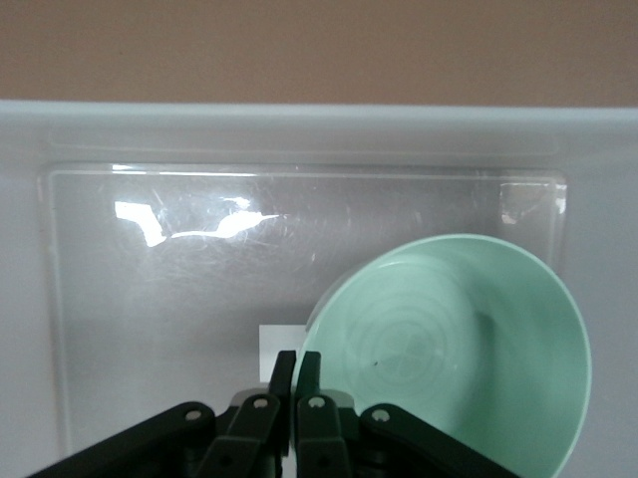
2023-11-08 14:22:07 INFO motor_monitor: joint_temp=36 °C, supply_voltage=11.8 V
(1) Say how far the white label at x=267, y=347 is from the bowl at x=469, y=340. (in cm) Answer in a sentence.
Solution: They're about 11.3 centimetres apart.
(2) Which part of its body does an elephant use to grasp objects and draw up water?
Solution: An elephant uses its trunk to grasp objects and draw up water.
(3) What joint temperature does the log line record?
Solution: 36 °C
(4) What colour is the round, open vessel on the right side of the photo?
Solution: Pale mint green
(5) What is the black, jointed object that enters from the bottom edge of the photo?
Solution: It is a robotic gripper with two fingers.
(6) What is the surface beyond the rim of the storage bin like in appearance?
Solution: It is a plain, brown surface.
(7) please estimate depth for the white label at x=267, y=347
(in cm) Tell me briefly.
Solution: Maybe 23.0 centimetres.
